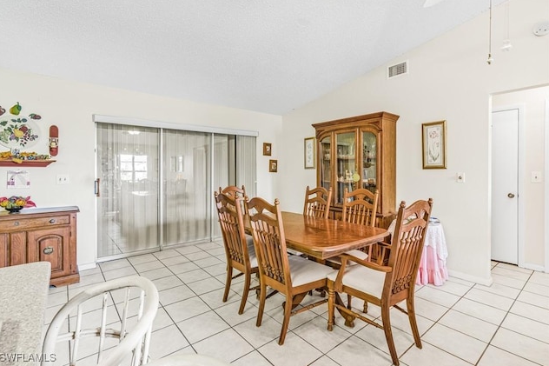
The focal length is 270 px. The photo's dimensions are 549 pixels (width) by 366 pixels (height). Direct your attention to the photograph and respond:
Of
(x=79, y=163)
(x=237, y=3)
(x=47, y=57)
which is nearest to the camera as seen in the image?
(x=237, y=3)

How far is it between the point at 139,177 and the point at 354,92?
11.3 feet

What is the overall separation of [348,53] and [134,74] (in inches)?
106

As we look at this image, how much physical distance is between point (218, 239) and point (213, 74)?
108 inches

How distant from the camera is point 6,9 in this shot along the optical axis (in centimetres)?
221

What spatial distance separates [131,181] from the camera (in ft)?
12.8

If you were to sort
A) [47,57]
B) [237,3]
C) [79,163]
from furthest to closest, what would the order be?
[79,163], [47,57], [237,3]

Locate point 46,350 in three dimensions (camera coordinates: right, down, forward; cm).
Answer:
(-64, 47, 76)

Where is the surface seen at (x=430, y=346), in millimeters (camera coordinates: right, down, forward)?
(1094, 1145, 1900)

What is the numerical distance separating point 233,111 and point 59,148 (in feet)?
8.36

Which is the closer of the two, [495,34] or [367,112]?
[495,34]

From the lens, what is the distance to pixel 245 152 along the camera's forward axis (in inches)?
199

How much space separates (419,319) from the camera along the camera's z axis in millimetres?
2248

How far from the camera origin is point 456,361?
176 cm

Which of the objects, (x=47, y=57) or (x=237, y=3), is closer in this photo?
(x=237, y=3)

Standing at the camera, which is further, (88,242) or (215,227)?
(215,227)

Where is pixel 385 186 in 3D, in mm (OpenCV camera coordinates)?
(1402, 43, 3418)

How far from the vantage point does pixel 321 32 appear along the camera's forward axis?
2.92 meters

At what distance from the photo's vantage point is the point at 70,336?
2.74 ft

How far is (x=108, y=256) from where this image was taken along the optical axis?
3.71 m

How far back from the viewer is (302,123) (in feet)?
16.3

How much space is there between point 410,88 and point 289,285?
2.97 metres

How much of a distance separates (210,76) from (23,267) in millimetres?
3117
